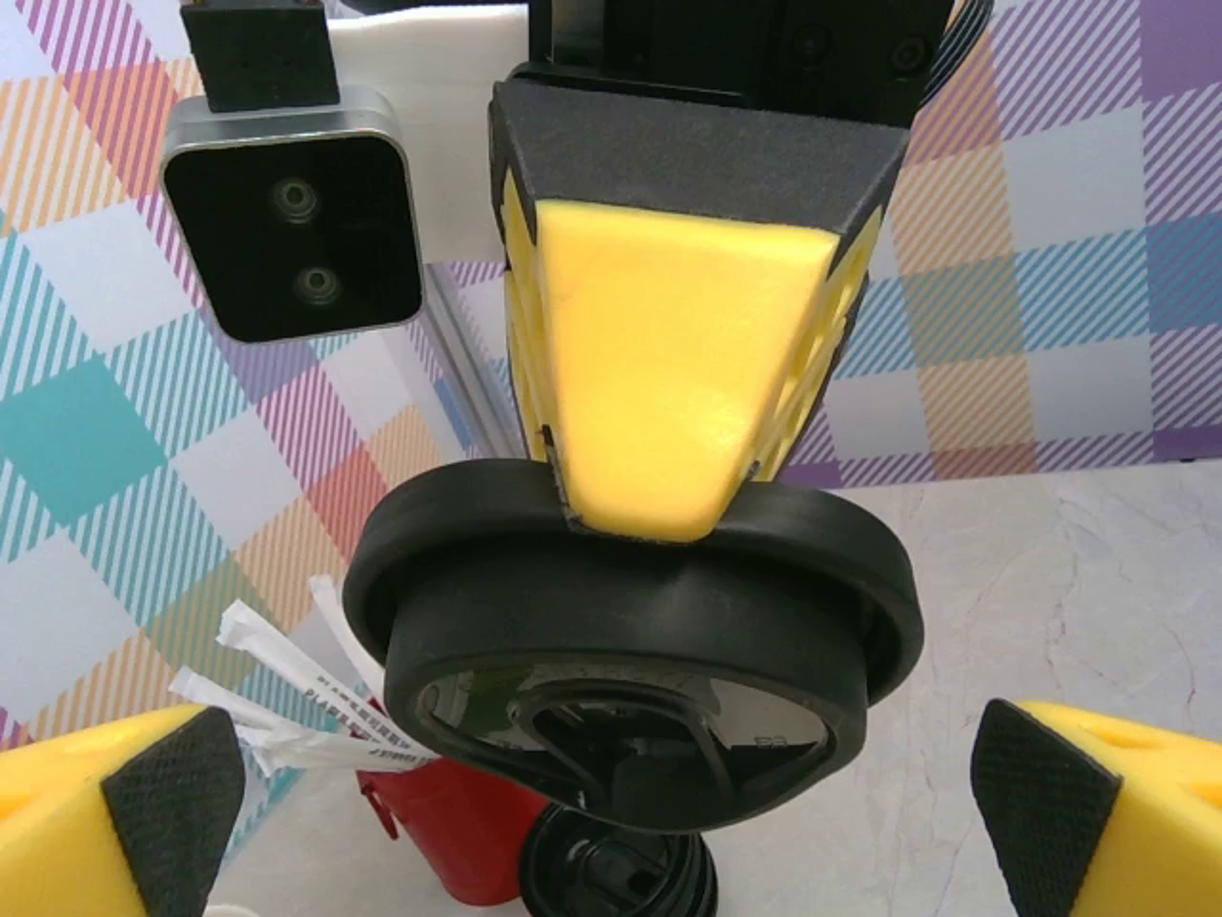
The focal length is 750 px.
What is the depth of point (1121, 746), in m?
0.08
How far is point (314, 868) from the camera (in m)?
0.50
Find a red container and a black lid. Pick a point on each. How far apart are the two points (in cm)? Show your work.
Red container: at (468, 820), depth: about 40.6 cm
Black lid: at (587, 868), depth: about 38.0 cm
Gap in the image plane: about 6.6 cm
Depth gap = 40.6 - 38.0 = 2.6 cm
Straight-line distance = sqrt(gap in the image plane^2 + depth gap^2) = sqrt(6.6^2 + 2.6^2) = 7.1 cm
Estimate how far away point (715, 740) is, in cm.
11.0
